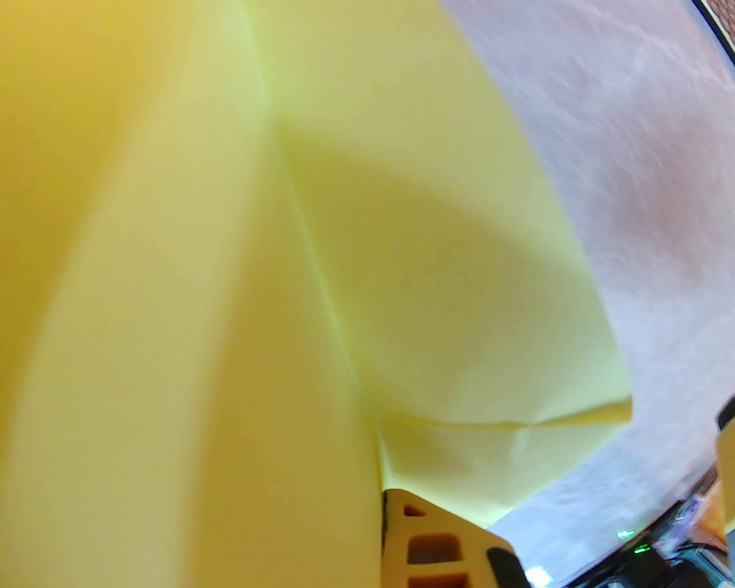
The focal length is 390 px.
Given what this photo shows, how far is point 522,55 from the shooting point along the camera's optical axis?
120 millimetres

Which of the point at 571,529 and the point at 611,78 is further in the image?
the point at 571,529

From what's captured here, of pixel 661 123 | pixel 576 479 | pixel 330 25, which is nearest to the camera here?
pixel 330 25

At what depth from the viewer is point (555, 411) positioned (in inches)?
6.90

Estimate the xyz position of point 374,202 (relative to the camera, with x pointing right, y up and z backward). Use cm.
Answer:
(0.2, 3.8, -13.6)

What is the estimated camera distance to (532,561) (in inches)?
8.87

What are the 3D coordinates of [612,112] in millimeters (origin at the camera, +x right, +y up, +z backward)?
(117, 94, -136)

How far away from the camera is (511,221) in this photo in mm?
142

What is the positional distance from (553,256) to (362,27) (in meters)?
0.12

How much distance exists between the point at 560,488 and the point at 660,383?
3.97 inches

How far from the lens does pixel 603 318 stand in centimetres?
16.7

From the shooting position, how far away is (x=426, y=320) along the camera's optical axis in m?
0.15

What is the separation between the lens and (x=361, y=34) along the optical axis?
0.12 meters

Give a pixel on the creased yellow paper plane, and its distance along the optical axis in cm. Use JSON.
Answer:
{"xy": [402, 258], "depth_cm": 14.3}

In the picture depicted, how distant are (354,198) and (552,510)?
0.23 meters

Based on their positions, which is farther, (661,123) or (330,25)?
(661,123)

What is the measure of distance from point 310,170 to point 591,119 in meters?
0.13

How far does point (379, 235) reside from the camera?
0.14 m
